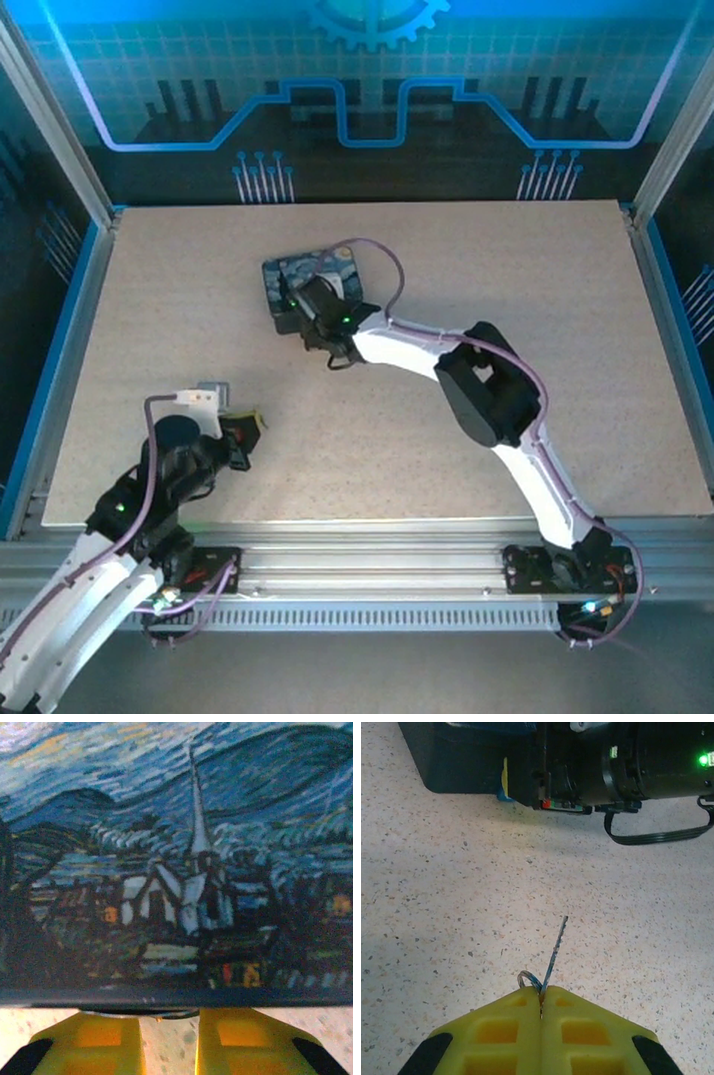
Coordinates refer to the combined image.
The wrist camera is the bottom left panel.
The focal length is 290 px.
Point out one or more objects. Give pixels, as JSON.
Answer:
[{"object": "tin", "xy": [165, 869]}]

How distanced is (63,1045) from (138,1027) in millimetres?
17

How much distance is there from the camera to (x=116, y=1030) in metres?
0.070

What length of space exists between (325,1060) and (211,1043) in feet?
0.073

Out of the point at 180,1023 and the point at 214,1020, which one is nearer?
the point at 214,1020

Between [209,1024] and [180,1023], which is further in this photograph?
[180,1023]

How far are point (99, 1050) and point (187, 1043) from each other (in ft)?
0.194

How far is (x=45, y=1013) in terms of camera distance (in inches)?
4.61

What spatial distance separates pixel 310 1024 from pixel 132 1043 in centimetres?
7.6

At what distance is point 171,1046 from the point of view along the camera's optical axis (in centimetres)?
11.0

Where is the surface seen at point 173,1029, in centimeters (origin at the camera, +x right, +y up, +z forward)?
(-0.1, -5.1, 11.1)

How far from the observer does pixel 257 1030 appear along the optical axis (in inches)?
2.76

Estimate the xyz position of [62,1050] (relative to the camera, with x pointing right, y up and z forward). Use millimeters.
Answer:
(-24, -32, 58)

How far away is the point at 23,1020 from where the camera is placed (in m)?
0.118

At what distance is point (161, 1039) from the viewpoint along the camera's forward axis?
0.111 metres

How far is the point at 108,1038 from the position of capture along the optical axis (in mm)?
71

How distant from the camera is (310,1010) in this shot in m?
0.108
